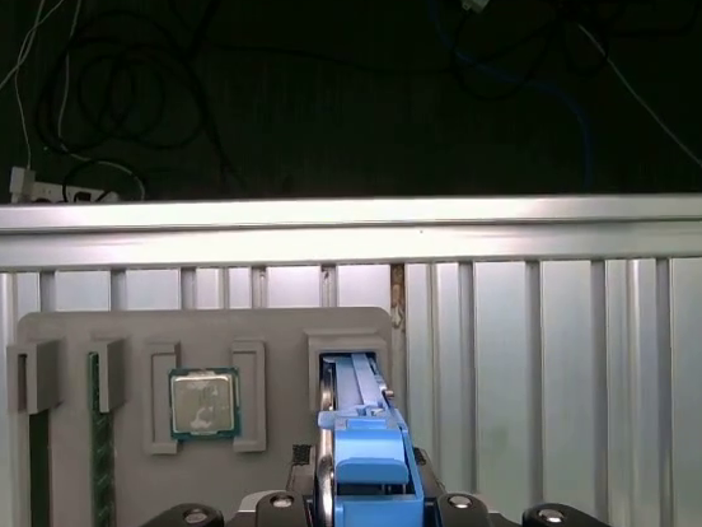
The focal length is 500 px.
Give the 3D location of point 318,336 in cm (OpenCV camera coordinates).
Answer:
(-1.8, 3.9, 26.9)

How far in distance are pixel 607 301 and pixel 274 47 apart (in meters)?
1.015

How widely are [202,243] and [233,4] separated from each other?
3.344 feet

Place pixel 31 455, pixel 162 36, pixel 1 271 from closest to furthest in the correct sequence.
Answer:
pixel 31 455 → pixel 1 271 → pixel 162 36

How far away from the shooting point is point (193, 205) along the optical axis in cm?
28.3

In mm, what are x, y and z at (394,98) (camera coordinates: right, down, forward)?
(98, -372, 1145)

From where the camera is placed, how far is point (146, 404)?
0.865 feet

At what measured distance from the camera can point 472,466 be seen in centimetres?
29.5

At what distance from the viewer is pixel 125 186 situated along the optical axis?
109.8 centimetres

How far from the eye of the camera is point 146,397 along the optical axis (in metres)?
0.264

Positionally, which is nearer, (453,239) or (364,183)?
(453,239)

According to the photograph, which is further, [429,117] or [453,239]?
[429,117]

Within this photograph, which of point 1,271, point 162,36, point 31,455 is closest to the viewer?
point 31,455

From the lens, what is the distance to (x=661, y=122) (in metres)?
1.200

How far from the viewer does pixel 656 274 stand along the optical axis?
306mm

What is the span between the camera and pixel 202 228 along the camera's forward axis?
284 mm

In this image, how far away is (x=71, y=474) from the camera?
267 millimetres

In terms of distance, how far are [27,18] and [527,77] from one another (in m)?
1.133

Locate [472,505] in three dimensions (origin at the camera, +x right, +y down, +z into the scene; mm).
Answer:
(27, 54, 112)

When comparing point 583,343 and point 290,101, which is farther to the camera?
point 290,101

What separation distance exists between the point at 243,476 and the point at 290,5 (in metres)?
1.098

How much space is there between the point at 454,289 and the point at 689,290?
0.473 feet

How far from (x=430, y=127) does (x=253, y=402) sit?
3.250 ft
